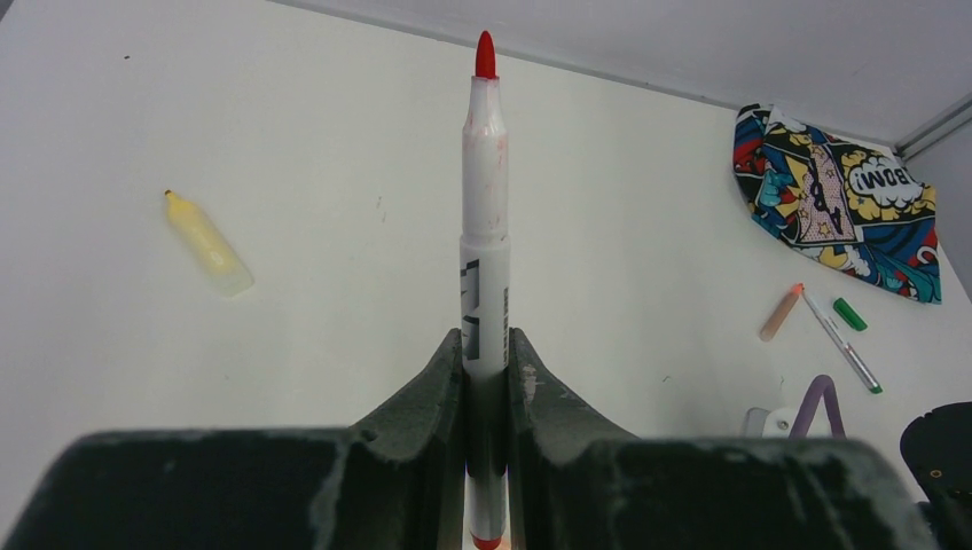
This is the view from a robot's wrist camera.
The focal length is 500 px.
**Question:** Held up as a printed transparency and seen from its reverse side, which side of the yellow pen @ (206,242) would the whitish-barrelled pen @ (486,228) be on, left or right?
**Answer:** left

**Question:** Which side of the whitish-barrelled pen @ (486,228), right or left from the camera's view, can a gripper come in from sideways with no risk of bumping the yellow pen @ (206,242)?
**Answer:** right

